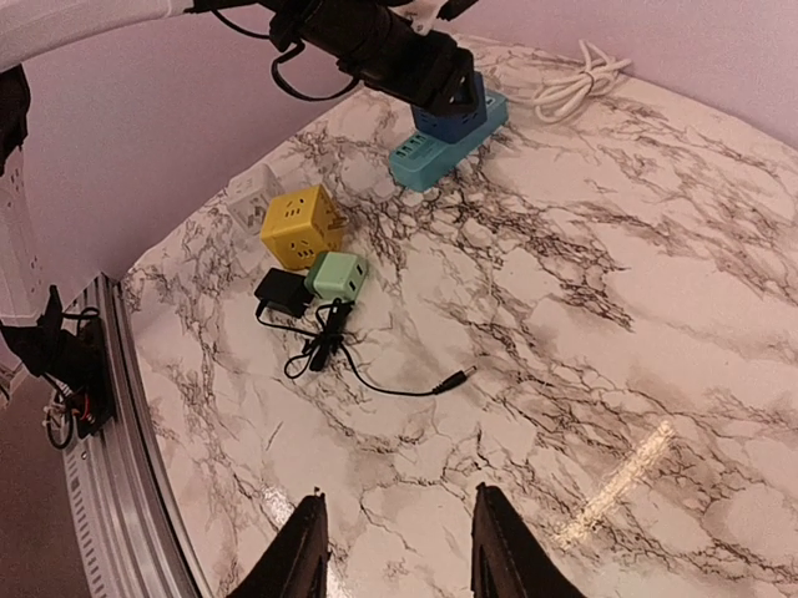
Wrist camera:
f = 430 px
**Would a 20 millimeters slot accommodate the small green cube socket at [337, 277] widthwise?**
No.

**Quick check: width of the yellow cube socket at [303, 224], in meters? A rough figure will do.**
Close to 0.08 meters.

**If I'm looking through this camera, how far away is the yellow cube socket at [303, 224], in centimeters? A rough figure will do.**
The depth is 39 centimeters.

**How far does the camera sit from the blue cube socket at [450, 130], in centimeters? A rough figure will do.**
Roughly 41 centimeters from the viewpoint.

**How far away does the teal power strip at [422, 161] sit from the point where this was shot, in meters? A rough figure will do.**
Depth: 0.42 meters.

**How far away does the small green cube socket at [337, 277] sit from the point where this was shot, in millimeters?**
The camera is 378 millimeters from the small green cube socket at [337, 277].

